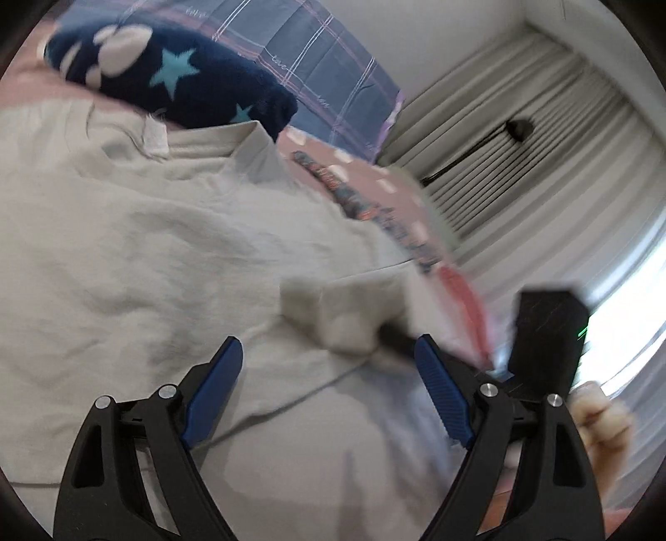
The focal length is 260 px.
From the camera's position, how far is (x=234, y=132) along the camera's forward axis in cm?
19.1

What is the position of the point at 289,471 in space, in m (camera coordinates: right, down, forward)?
(-0.019, 0.095, 0.093)

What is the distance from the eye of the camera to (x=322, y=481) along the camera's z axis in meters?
0.10

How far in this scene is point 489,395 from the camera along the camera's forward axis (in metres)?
0.06

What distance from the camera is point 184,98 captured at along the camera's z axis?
0.17 m

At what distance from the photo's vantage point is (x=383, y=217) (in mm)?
380

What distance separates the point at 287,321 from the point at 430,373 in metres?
0.09

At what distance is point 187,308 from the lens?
0.11 meters

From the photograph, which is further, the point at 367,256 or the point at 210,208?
the point at 367,256

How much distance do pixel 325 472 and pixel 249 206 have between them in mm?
193

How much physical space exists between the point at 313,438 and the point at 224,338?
7.1 cm

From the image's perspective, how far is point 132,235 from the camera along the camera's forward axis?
102 millimetres

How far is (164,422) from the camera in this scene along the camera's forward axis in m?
0.05

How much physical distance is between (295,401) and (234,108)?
23.9 cm

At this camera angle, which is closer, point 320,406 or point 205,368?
point 205,368

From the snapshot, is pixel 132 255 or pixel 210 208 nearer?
pixel 132 255

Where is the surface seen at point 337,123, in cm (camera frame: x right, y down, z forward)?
(3.3, -60.1, 92.5)
